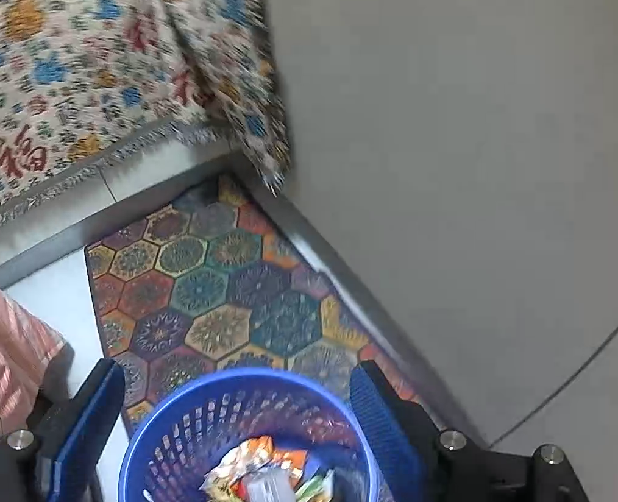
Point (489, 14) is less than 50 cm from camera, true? Yep.
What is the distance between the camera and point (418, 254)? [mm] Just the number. 432
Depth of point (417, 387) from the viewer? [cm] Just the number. 57.2
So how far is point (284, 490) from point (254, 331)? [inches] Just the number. 12.3
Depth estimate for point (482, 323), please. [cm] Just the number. 36.7
